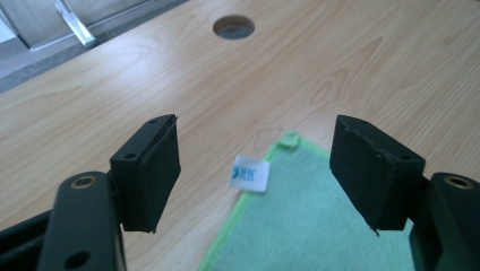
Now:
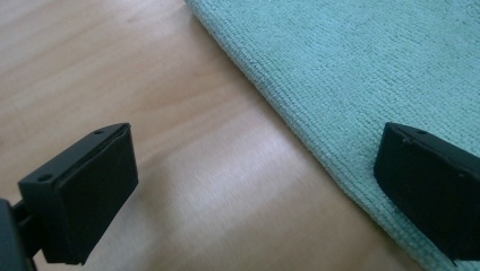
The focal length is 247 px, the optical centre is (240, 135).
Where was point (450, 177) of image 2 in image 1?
on the gripper
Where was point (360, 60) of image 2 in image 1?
out of view
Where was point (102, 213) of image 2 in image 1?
on the gripper
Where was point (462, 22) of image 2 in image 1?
[391, 256]
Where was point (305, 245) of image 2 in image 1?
out of view
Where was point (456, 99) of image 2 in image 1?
out of view
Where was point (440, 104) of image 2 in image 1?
out of view
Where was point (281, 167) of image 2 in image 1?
out of view
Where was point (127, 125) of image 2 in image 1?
on the gripper
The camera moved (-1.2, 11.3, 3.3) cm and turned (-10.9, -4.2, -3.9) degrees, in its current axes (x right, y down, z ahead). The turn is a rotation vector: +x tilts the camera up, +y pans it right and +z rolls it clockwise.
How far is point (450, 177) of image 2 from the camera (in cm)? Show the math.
Match in image 1: it moves with the camera, so can't triangulate
Estimated depth ≈ 6.1 cm
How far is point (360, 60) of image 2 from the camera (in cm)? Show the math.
Match in image 1: out of view, so can't triangulate
Estimated depth ≈ 10.7 cm
